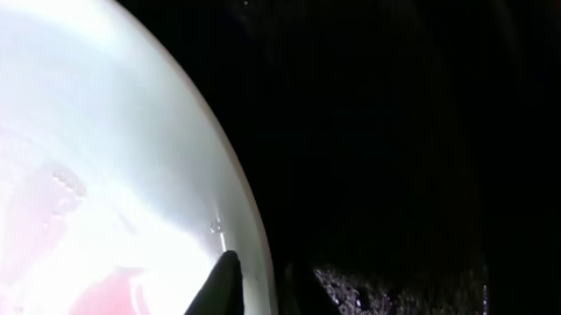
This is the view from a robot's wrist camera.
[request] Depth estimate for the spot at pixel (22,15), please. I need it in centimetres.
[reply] 9.5
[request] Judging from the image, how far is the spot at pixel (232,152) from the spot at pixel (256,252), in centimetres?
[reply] 2.6
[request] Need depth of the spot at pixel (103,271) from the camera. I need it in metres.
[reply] 0.110
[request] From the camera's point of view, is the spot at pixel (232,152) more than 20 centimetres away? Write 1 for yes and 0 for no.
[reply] 0
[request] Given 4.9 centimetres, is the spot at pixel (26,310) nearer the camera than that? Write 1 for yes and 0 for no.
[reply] 0
